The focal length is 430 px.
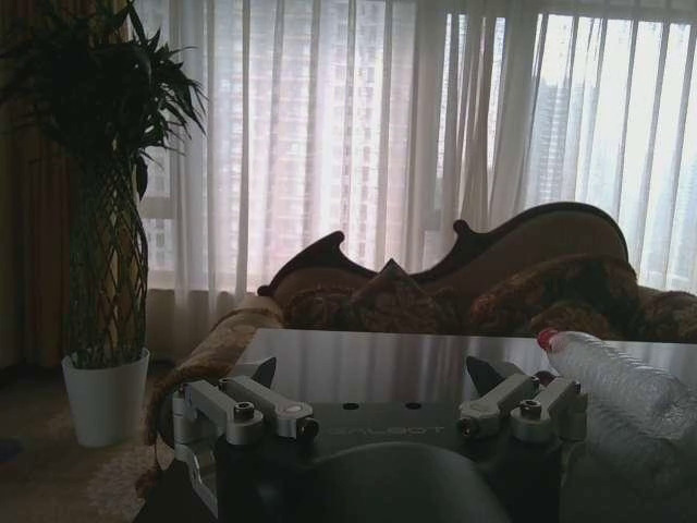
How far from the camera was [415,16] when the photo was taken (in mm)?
2338

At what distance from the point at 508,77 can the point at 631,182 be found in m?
0.969

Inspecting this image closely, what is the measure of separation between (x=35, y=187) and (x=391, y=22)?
2.061 meters

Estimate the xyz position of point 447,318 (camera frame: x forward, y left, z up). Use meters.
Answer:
(1.696, -0.385, -0.219)

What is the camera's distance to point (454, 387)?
469mm

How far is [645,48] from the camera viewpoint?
2437 mm

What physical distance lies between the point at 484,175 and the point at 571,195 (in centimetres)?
55.1

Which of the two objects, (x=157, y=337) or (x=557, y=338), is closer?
(x=557, y=338)

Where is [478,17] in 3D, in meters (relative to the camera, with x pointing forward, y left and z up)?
(2.360, -0.714, 1.361)

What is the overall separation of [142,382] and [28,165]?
130.8cm

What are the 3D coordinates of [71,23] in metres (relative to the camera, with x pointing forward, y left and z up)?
(1.526, 1.000, 0.860)

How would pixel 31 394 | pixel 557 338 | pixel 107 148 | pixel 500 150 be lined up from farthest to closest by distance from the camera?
pixel 500 150 > pixel 31 394 > pixel 107 148 > pixel 557 338

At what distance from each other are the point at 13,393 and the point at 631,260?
3.450 m

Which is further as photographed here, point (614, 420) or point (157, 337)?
point (157, 337)

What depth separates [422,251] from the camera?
8.214 feet

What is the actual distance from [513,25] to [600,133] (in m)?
0.804

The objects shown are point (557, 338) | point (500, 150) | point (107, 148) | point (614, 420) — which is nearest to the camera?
point (614, 420)

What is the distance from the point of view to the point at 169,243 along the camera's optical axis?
2.465 metres

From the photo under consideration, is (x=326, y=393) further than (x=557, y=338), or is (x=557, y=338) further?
(x=557, y=338)

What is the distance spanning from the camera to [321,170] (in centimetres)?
241.7

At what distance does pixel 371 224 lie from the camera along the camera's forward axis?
247.1cm

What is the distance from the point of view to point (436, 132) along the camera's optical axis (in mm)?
2426

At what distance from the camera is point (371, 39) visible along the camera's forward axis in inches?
92.11
